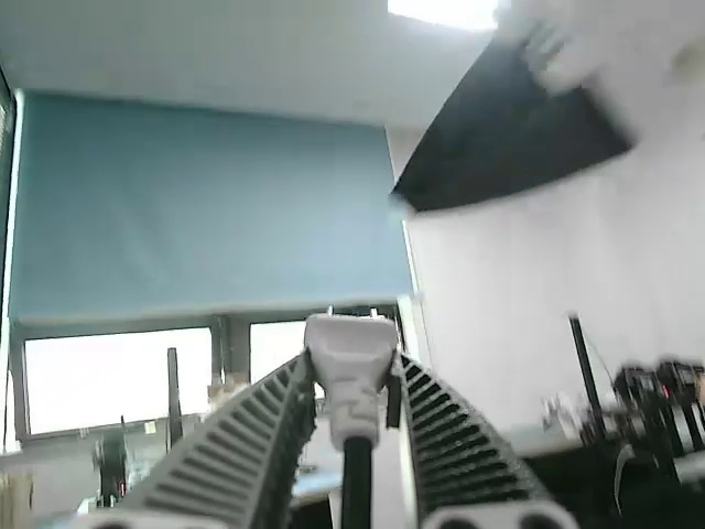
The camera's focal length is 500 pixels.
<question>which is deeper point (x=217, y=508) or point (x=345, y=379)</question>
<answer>Point (x=345, y=379).</answer>
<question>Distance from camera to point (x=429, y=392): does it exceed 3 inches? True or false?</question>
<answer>True.</answer>
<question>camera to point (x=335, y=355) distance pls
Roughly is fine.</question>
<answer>5 inches.</answer>
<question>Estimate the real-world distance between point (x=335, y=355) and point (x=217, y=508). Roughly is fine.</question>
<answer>2 inches.</answer>
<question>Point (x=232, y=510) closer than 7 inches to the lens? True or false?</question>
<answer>True.</answer>
